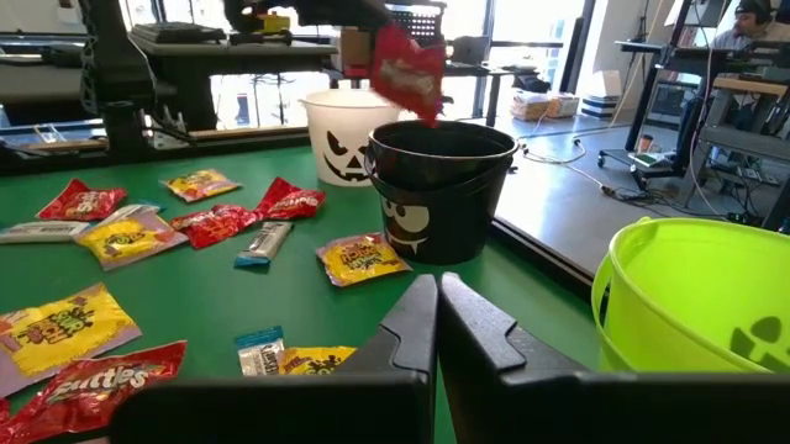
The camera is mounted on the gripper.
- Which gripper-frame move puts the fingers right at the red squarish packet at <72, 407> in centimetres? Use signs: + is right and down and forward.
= (-19.7, 12.0, 7.7)
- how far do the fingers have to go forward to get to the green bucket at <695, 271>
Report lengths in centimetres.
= 13.4
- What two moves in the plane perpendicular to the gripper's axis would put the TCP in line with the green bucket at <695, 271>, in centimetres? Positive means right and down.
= (17.7, 6.3)
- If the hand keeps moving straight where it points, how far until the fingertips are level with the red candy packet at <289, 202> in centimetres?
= 37.2
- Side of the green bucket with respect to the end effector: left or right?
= right
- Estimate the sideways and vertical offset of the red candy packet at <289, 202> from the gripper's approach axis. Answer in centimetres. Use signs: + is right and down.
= (-14.9, 9.2)
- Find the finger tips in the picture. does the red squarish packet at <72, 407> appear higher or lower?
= lower
